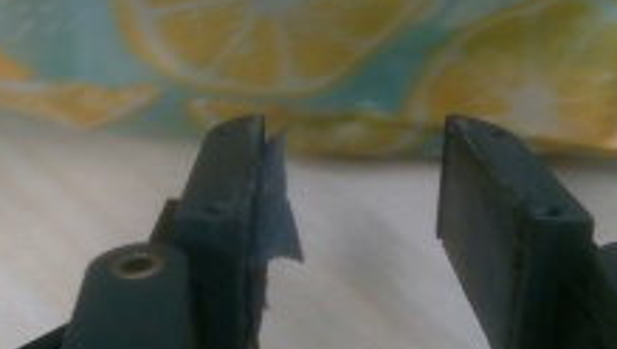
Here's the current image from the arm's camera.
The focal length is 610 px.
(1) Camera distance of the spot at pixel <342, 111>? [meters]
Solution: 0.141
(2) Camera distance of the spot at pixel <285, 43>? [meters]
Solution: 0.132
(3) Camera distance of the spot at pixel <173, 32>? [meters]
Solution: 0.129
(4) Camera distance of the spot at pixel <147, 139>? [meters]
Solution: 0.145
(5) Camera distance of the spot at pixel <398, 339>? [meters]
Solution: 0.138
(6) Camera distance of the spot at pixel <570, 159>? [meters]
Solution: 0.149
(7) The spot at pixel <147, 139> from the spot at pixel <32, 49>, distance? [meters]
Solution: 0.033
(8) Is distance camera to the spot at pixel <32, 49> smaller than 0.08 meters? True or false?
Solution: False
